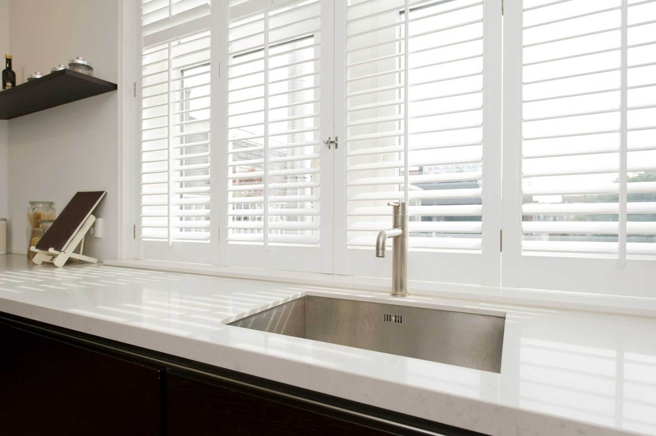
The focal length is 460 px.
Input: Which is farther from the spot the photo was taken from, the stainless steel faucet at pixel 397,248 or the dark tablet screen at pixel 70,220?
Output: The dark tablet screen is further away.
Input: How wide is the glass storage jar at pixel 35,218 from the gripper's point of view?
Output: Probably around 0.10 meters.
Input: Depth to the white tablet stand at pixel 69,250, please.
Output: Maybe 1.46 meters.
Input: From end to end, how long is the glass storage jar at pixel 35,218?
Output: Estimated 0.22 meters.
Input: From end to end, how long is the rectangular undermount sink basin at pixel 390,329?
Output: My estimate is 0.59 meters.
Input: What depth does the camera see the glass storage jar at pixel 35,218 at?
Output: 1.67 meters from the camera.
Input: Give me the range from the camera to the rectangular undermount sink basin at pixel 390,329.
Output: Its depth is about 1.00 meters.
